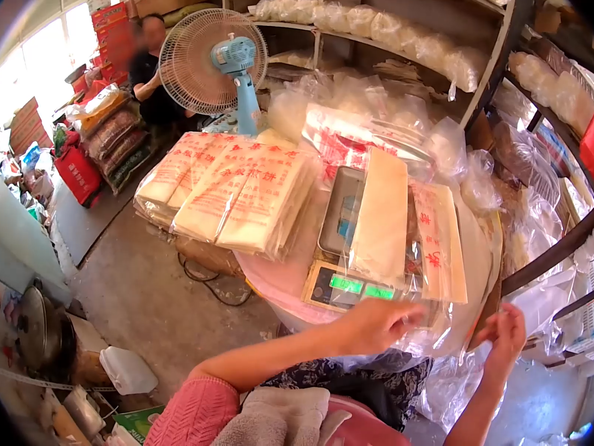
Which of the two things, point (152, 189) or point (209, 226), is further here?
point (152, 189)

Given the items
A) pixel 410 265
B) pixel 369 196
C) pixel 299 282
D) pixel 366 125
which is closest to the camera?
pixel 410 265

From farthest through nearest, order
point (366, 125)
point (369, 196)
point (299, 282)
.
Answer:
point (366, 125), point (299, 282), point (369, 196)

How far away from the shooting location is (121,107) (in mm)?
1048

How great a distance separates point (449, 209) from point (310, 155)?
1.253 ft

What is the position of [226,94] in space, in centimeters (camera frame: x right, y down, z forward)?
(-25.6, -46.5, 71.1)

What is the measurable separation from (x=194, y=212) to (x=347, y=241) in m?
0.312

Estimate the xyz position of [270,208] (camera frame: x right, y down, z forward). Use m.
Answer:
(-0.050, -0.027, 0.432)

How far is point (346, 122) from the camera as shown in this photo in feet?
2.228

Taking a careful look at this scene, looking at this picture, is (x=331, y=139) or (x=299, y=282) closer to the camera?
(x=299, y=282)

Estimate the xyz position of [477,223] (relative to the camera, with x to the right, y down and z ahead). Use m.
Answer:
(0.609, -0.003, 0.600)

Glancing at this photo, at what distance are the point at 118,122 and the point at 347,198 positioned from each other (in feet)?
5.022

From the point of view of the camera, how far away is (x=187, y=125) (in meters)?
1.451

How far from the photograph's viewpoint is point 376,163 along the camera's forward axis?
0.491 meters

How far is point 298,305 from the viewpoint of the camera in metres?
0.478

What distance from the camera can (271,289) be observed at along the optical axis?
0.491 m

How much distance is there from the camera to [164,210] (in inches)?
24.43

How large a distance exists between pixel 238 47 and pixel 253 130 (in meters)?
0.307

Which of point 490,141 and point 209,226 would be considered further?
point 490,141

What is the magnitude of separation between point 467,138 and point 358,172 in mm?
1037

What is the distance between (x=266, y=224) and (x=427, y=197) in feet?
1.244

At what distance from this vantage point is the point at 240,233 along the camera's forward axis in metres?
0.413

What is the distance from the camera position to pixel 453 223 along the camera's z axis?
44.2 centimetres
